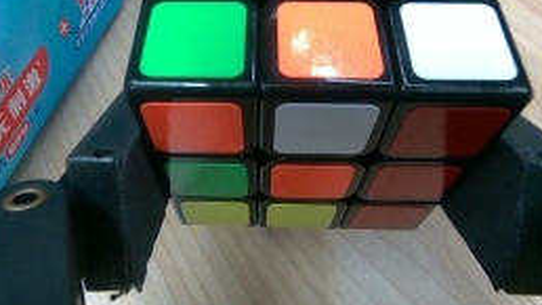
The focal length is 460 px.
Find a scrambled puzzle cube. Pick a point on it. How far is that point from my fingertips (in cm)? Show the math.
Where the fingertips would meet: at (291, 127), depth ≈ 11.2 cm
Scrambled puzzle cube: at (316, 30), depth ≈ 6.3 cm
Forward = object depth - fingertip depth = 6.3 - 11.2 = -4.9 cm
Right of the fingertips ≈ 0.0 cm
Down from the fingertips ≈ -1.7 cm
Straight-line distance = √(forward² + right² + down²) = √((-4.9)² + 0.0² + (-1.7)²) = 5.2 cm
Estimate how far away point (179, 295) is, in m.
0.14
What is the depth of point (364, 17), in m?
0.07
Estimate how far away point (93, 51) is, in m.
0.20
